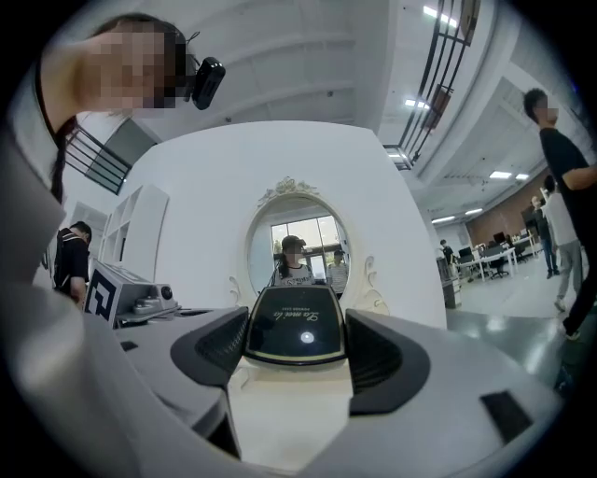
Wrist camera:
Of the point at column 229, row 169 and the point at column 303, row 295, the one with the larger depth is the point at column 229, row 169.
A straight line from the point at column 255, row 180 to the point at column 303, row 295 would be 78.0 centimetres long.
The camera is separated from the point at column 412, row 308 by 43.1 centimetres.
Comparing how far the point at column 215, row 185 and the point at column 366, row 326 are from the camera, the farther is the point at column 215, row 185.
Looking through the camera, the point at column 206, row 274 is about 60.8 centimetres away.
